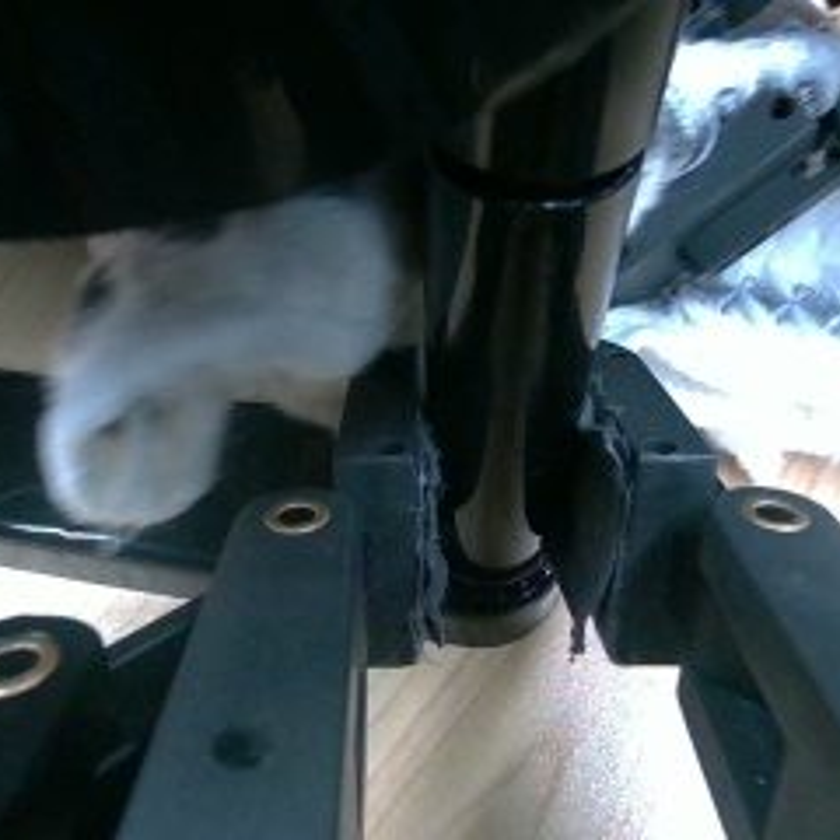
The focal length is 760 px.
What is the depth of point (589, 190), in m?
0.06
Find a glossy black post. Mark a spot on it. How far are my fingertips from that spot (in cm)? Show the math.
Where the fingertips would meet: pixel (505, 433), depth ≈ 11.2 cm
Glossy black post: pixel (537, 166), depth ≈ 5.8 cm
Ahead = object depth - fingertip depth = 5.8 - 11.2 = -5.4 cm
Right of the fingertips ≈ -0.2 cm
Down from the fingertips ≈ -2.2 cm
Total distance = √(ahead² + right² + down²) = √((-5.4)² + (-0.2)² + (-2.2)²) = 5.8 cm
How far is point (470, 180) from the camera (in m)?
0.06
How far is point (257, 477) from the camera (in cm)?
11.1
